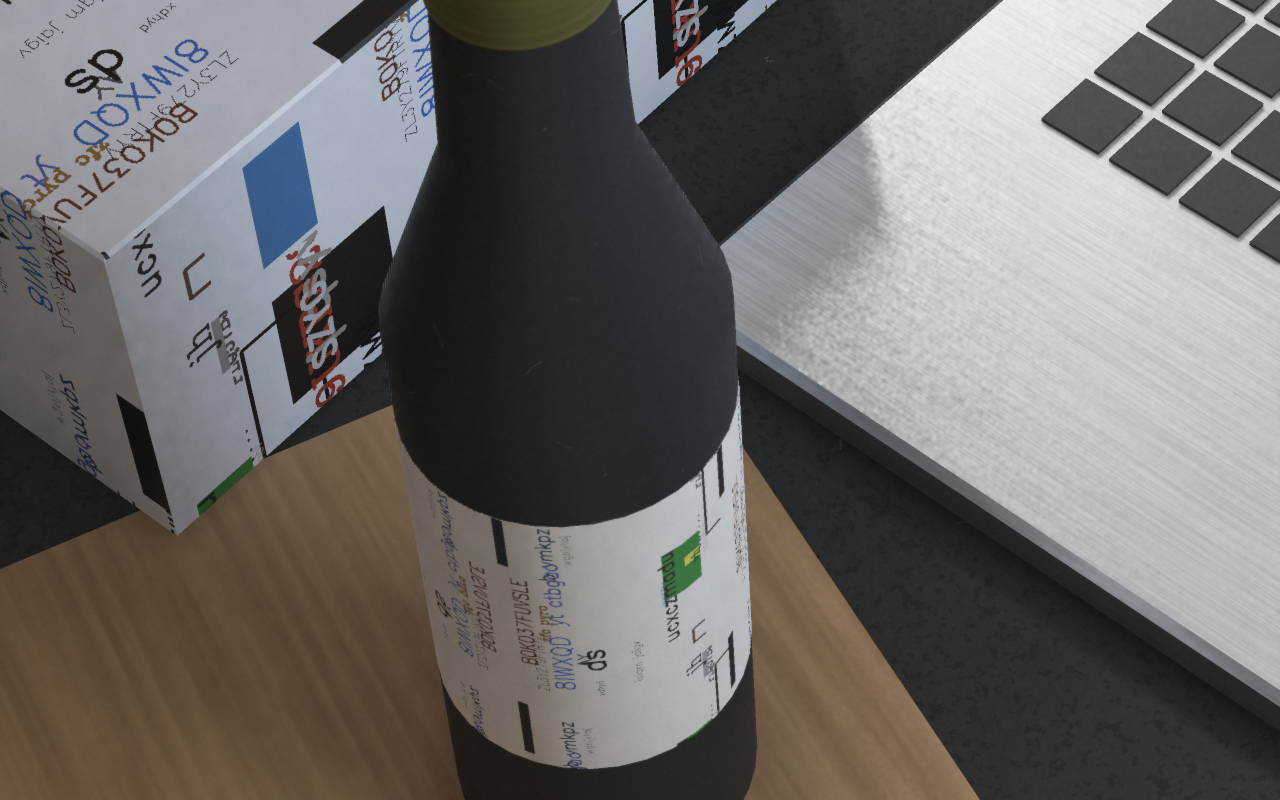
Q: From the spot at pixel (x=735, y=128), how far is the spot at pixel (x=515, y=448) in centimetres?
A: 24.2 centimetres
Q: Would you say the spot at pixel (x=568, y=635) or the spot at pixel (x=1120, y=367) is farther from the camera?
A: the spot at pixel (x=1120, y=367)
Q: camera-to-spot at pixel (x=277, y=423) minus camera-to-spot at pixel (x=515, y=448) in centimetres?
A: 17.1 centimetres
Q: At what distance from the camera does the spot at pixel (x=735, y=128) appear in centimetres?
A: 79.9 centimetres
Q: Give me the range from the camera to the spot at pixel (x=1012, y=50). (in centimetres)
A: 79.3 centimetres
Q: Estimate the distance between the camera and the spot at pixel (x=346, y=136). (in centimetres)
A: 70.8 centimetres
